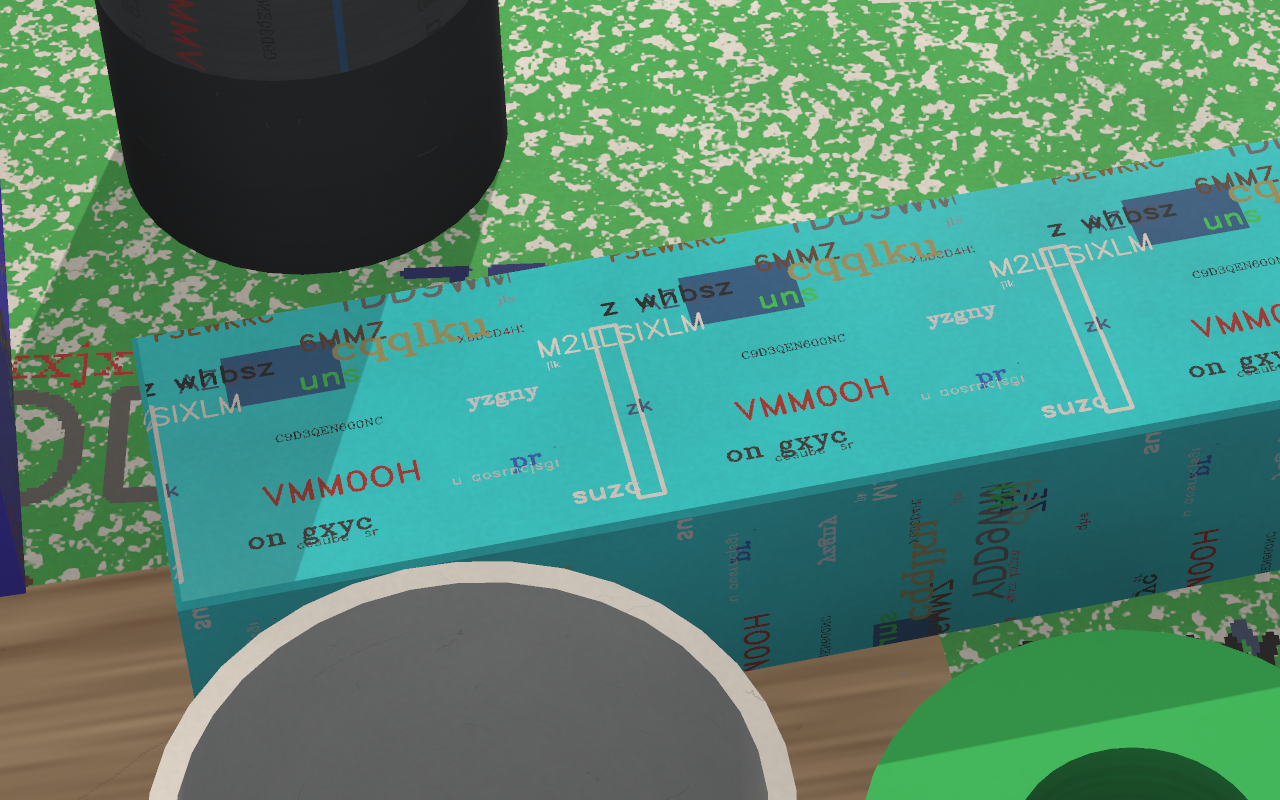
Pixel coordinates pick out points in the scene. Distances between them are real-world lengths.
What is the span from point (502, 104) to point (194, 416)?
0.324 ft

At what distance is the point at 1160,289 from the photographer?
0.480 meters

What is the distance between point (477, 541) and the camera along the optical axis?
45.3 cm

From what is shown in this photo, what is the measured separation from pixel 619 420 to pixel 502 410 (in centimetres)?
1.6

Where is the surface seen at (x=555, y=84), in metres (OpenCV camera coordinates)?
(-0.013, -0.050, 0.562)

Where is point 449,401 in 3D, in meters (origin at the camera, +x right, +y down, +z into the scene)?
(-0.025, 0.000, 0.469)

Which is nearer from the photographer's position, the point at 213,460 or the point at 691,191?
the point at 213,460

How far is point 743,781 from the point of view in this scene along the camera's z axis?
38.7 cm

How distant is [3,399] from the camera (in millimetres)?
502

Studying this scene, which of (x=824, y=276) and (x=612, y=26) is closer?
(x=824, y=276)

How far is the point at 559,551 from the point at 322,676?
2.61 inches

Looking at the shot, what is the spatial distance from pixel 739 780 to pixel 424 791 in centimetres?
4.7

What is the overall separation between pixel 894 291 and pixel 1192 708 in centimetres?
7.0

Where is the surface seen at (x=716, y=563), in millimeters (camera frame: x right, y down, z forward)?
(10, 21, 464)

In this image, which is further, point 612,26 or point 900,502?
point 612,26

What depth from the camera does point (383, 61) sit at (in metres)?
0.509

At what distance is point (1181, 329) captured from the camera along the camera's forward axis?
1.557 feet

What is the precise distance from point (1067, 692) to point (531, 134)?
145mm

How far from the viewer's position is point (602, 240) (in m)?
0.539

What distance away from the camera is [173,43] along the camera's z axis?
1.660ft

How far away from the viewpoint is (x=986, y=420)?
0.465 metres
